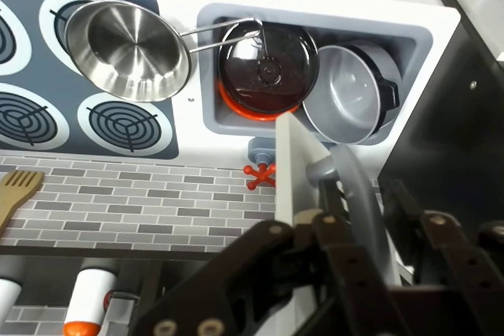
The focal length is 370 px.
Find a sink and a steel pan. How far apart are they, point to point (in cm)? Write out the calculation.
Sink: at (418, 44), depth ~ 40.7 cm
Steel pan: at (128, 52), depth ~ 39.6 cm
Offset across the image ~ 31.6 cm
Depth offset = 40.7 - 39.6 = 1.1 cm
Distance = sqrt(offset across the image**2 + depth offset**2) = sqrt(31.6**2 + 1.1**2) = 31.6 cm
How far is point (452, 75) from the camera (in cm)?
39.8
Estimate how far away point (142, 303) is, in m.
0.301
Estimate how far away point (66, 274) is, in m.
0.338
